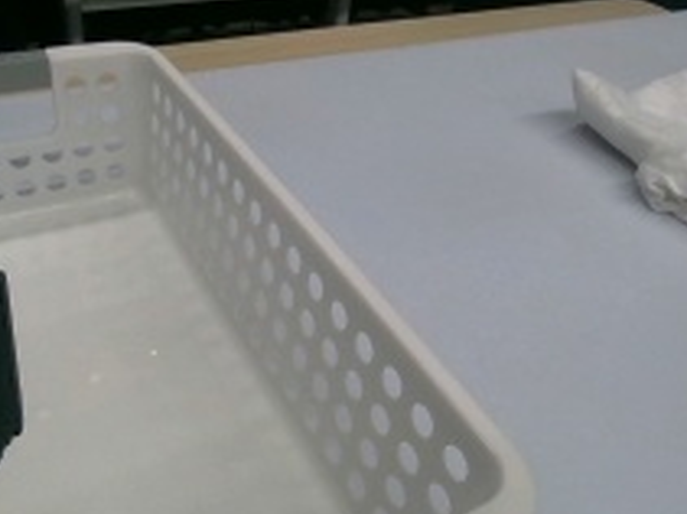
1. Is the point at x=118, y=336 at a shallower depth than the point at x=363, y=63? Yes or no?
yes
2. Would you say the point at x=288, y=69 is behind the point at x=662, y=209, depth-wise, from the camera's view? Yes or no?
yes
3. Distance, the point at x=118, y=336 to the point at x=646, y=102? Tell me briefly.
approx 15.3 inches
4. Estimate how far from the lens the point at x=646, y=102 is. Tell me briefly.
Roughly 19.3 inches from the viewpoint.
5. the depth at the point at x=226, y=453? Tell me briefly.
Its depth is about 9.5 inches.
